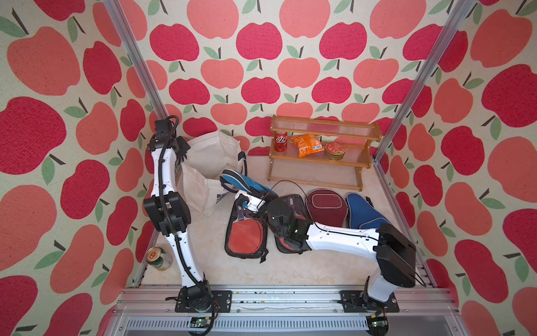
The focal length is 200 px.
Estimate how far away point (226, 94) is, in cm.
97.7
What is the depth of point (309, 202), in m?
0.995
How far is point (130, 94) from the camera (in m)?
0.824
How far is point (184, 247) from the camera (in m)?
0.621
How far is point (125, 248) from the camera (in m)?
0.791
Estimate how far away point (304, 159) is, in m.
1.002
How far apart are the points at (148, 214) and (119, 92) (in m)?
0.504
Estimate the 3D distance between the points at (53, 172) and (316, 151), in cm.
93.4
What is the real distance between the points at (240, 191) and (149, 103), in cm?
69.1
